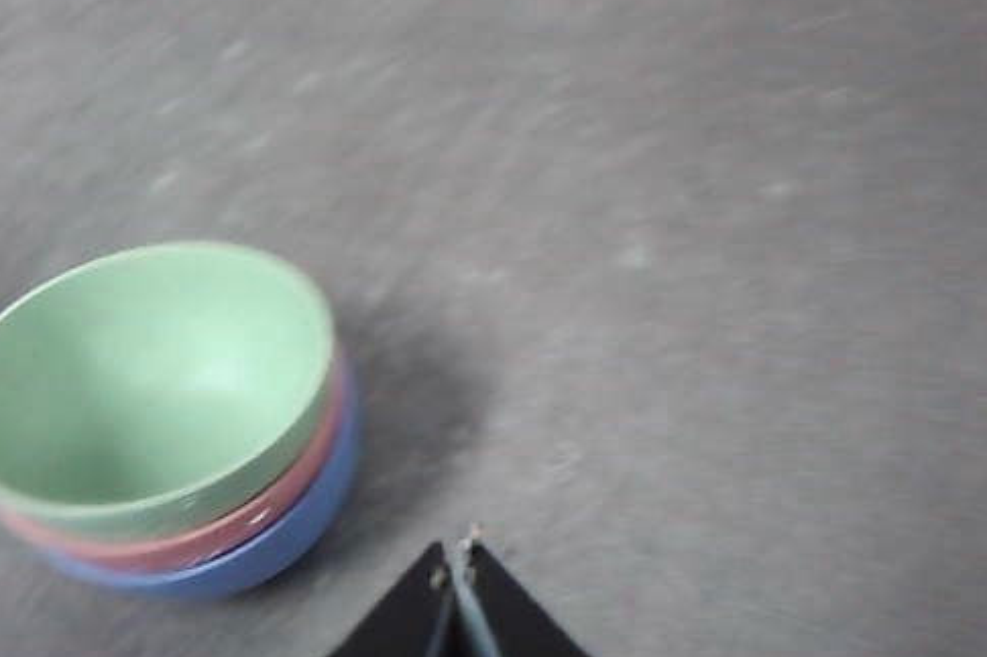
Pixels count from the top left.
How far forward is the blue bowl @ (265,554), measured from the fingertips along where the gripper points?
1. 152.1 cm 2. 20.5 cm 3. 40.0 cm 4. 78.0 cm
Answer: 2.
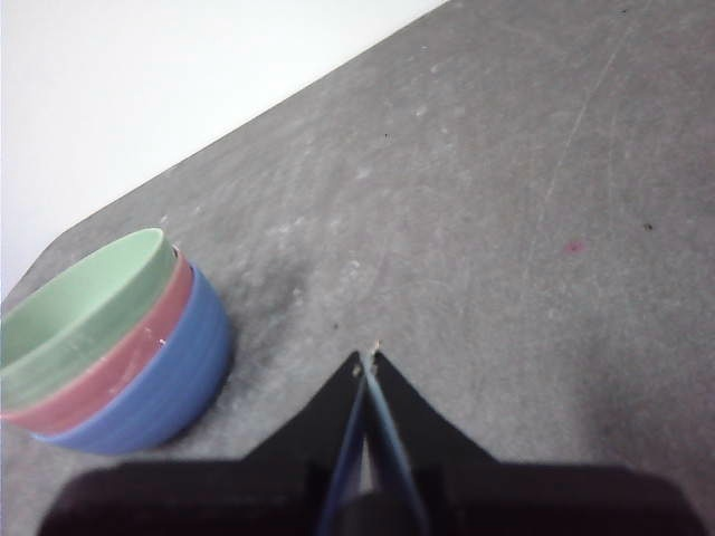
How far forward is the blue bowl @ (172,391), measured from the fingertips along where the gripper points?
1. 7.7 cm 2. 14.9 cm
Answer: 2.
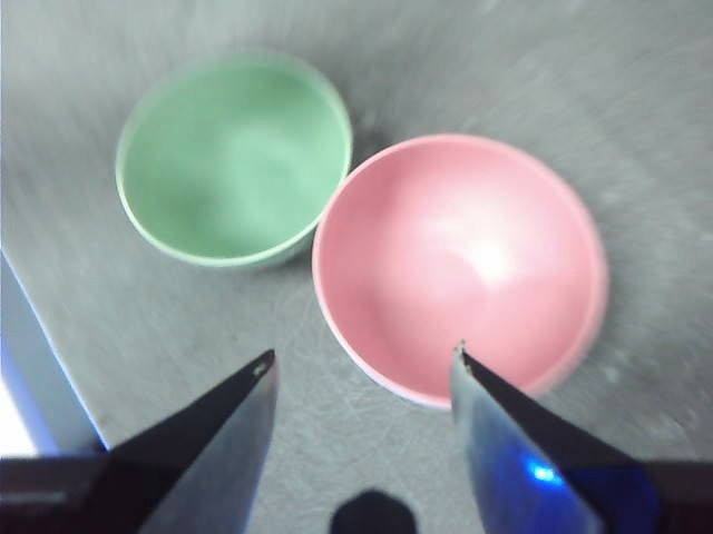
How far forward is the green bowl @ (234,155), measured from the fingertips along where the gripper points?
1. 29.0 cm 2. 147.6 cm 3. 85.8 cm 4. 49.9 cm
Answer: 1.
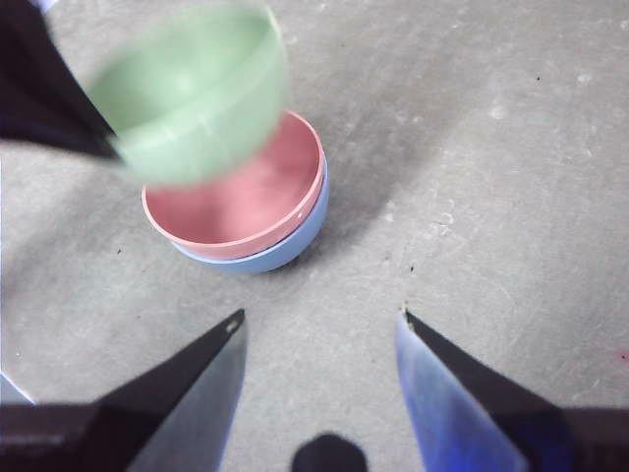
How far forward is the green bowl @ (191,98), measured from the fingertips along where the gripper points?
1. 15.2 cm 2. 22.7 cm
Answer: 2.
